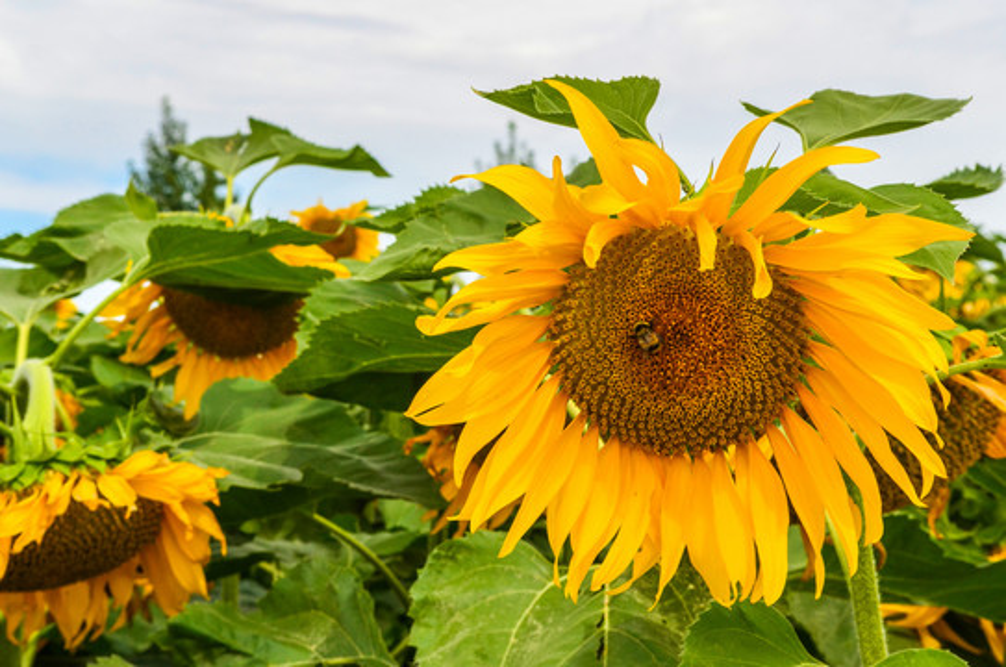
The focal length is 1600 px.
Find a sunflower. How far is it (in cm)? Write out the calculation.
Position in the image: (686, 365)
Edge pixels: (419, 327), (936, 371)
Span in pixels = sqrt((936 - 419)**2 + (371 - 327)**2) = 519 px
True span ~ 26.3 cm
Distance = focal length * true span / span in pixels = 1600 * 26.3 / 519 = 81.1 cm
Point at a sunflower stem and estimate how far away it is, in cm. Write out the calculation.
Position in the image: (367, 554)
Edge pixels: (312, 514), (410, 597)
Span in pixels = sqrt((410 - 312)**2 + (597 - 514)**2) = 128 px
True span ~ 9.1 cm
Distance = focal length * true span / span in pixels = 1600 * 9.1 / 128 = 113.8 cm
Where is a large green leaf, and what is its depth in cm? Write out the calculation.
Position in the image: (299, 445)
Edge pixels: (201, 419), (428, 478)
Span in pixels = sqrt((428 - 201)**2 + (478 - 419)**2) = 235 px
True span ~ 16.4 cm
Distance = focal length * true span / span in pixels = 1600 * 16.4 / 235 = 111.7 cm
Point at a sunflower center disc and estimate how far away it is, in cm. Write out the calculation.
Position in the image: (677, 343)
Edge pixels: (553, 314), (799, 373)
Span in pixels = sqrt((799 - 553)**2 + (373 - 314)**2) = 253 px
True span ~ 12.9 cm
Distance = focal length * true span / span in pixels = 1600 * 12.9 / 253 = 81.6 cm
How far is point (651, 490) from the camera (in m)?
0.825
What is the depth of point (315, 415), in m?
1.135
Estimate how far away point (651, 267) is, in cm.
80.3
